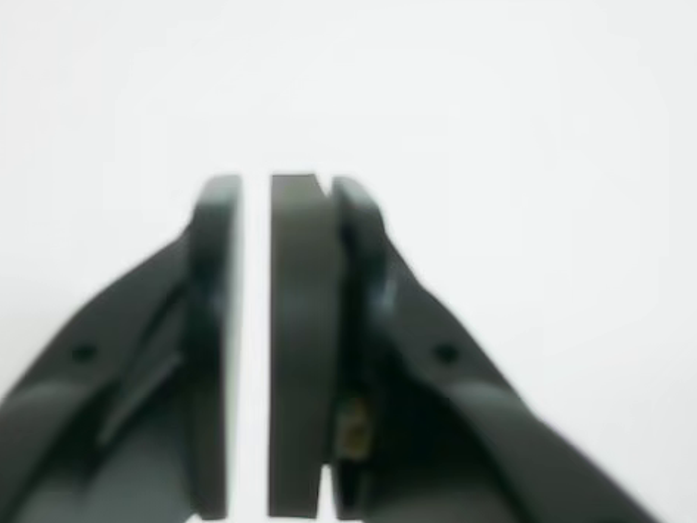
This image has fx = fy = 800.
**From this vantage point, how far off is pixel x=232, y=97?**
Approximately 0.278 meters.

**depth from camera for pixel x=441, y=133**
Maybe 0.269 meters.

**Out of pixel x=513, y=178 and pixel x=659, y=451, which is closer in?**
pixel x=659, y=451

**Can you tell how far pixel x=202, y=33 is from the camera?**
The camera is 0.296 meters from pixel x=202, y=33.

